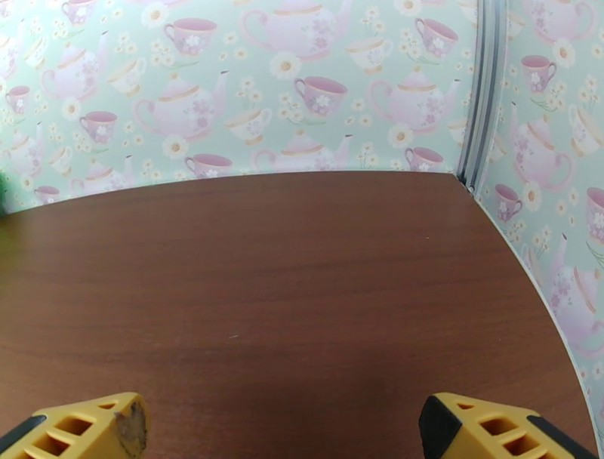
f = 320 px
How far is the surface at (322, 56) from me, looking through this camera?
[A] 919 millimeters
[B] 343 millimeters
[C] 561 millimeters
[B] 343 millimeters
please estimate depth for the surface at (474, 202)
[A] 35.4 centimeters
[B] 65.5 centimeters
[A] 35.4 centimeters
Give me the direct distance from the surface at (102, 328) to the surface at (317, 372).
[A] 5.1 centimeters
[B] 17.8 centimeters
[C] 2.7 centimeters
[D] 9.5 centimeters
[B] 17.8 centimeters
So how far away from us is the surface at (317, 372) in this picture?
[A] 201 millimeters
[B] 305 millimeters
[A] 201 millimeters
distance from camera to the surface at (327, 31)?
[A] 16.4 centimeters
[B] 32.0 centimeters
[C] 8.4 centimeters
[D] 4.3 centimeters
[B] 32.0 centimeters
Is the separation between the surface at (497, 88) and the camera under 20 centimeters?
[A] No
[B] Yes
[A] No
